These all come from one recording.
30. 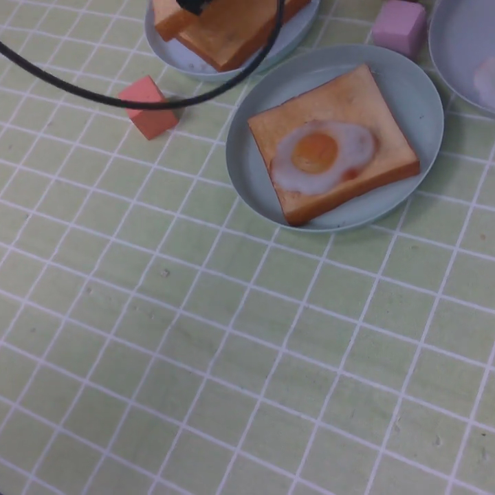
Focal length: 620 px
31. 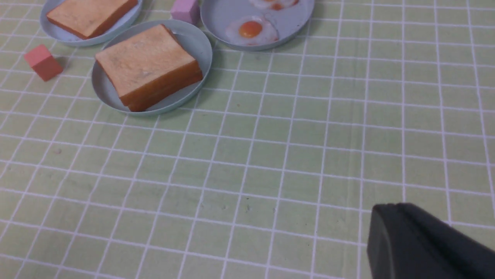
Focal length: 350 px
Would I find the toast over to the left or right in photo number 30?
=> right
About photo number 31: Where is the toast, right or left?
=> left
